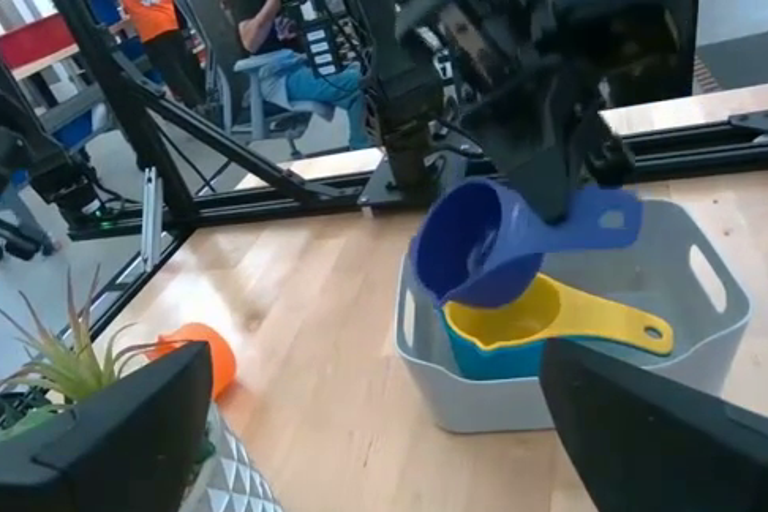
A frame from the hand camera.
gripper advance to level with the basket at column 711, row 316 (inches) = 7.5
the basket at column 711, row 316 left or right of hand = right
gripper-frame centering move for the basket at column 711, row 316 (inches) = right 8.8; down 2.8
